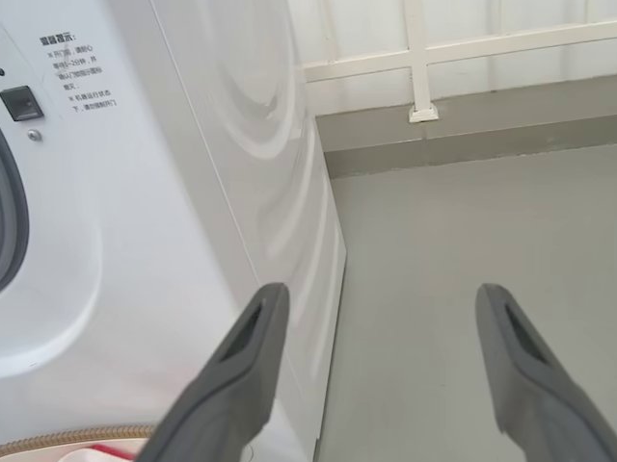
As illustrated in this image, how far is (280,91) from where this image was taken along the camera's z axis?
1.847 ft

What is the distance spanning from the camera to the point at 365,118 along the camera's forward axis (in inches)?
45.76

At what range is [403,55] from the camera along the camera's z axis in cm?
101.2

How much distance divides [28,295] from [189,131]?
231mm

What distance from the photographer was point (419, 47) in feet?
3.270

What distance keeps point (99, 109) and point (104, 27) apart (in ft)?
0.168

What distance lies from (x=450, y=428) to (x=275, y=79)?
0.457 meters

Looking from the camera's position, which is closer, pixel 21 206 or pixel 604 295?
pixel 21 206

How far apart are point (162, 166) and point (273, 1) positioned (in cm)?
34.2

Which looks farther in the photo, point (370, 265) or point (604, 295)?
point (370, 265)

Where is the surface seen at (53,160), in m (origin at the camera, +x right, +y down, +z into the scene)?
(-0.179, -0.050, 0.355)

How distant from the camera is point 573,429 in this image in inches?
2.47

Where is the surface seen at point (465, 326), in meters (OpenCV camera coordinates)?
(0.227, 0.140, 0.660)

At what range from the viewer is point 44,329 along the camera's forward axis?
46.3 centimetres

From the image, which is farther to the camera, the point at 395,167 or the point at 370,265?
the point at 395,167

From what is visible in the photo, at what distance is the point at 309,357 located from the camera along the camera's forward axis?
1.878 feet

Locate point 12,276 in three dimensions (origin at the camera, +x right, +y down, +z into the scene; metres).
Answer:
(-0.256, 0.040, 0.439)

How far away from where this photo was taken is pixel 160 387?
467mm

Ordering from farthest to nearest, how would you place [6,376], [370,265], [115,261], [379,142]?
[379,142] > [370,265] > [6,376] > [115,261]

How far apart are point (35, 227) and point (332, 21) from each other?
2.785 feet

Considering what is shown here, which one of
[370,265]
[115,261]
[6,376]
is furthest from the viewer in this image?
[370,265]

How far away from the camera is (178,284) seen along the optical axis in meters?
0.383

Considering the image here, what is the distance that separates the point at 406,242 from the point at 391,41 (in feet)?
1.628
